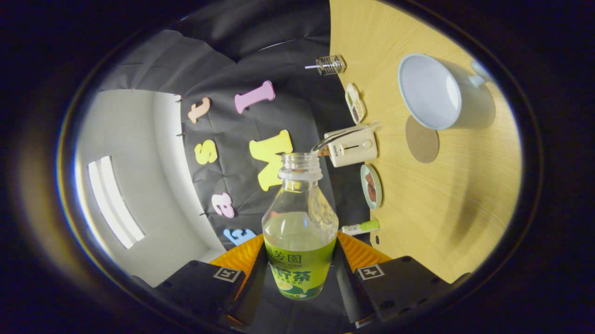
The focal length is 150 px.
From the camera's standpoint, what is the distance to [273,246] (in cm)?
8.9

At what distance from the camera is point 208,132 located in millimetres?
923

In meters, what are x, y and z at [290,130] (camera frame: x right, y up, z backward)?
(-0.063, 0.254, -0.803)

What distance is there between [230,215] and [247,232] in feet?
0.71

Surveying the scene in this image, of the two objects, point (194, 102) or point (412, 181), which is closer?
point (412, 181)

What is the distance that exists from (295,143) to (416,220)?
2.325 feet

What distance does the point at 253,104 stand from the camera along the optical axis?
0.81 meters

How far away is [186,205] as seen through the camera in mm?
1111

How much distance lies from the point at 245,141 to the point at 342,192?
690mm

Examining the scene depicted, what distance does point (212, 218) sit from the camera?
1.15 meters

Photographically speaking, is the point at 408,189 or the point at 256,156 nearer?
the point at 408,189

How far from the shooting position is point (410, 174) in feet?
1.04

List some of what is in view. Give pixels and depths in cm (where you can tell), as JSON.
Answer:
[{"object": "table", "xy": [432, 204]}, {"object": "coaster", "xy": [422, 139], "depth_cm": 22.6}, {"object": "bottle", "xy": [300, 232], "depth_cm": 8.6}, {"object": "cup", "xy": [436, 93]}, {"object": "toaster", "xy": [352, 147], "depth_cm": 46.2}]

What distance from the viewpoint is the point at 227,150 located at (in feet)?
3.06

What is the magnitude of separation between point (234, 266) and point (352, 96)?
646 mm

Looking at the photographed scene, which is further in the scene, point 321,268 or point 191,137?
point 191,137

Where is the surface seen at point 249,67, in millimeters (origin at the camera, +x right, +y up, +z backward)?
(-360, 808, -741)

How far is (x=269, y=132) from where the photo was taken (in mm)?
840
